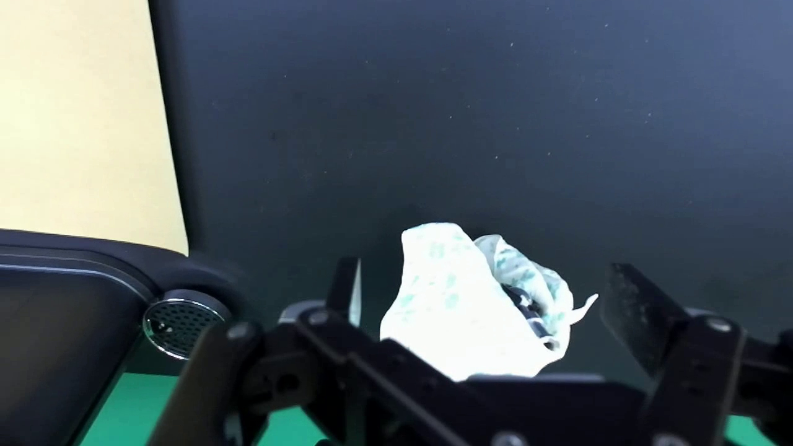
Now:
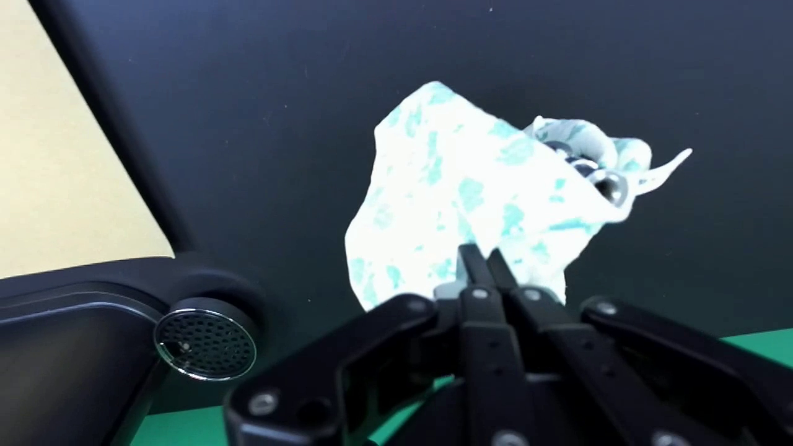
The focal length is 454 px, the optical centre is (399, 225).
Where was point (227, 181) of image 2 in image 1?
[255, 210]
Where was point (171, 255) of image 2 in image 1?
[185, 253]
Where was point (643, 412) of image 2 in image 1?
on the gripper
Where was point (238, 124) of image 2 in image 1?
[282, 174]
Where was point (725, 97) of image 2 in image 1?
[623, 252]
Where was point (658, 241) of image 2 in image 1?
hidden
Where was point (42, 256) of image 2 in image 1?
[61, 222]
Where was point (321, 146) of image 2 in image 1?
[341, 206]
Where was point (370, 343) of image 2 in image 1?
on the gripper
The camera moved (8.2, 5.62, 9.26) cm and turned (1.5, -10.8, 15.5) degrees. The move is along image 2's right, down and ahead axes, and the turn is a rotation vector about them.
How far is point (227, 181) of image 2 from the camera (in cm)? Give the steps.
In image 1: (255, 210)
Lens distortion: small
With the camera's turn undone = (255, 210) rotated by (-1.5, 10.8, -15.5) degrees = (347, 248)
Shift in x = 347 - 227 = 120 px
Pixels from centre = 347 - 399 = -52 px
Depth = (focal length * move right - pixels from centre * move ahead) / shift = (454 * 8.2 - (-52) * 9.26) / 120 = (3722.8 - (-481.52)) / 120 = 4204.32 / 120 = 35.0 cm
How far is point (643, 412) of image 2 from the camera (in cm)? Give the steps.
In image 1: it moves with the camera, so can't triangulate
Estimated depth ≈ 7.6 cm
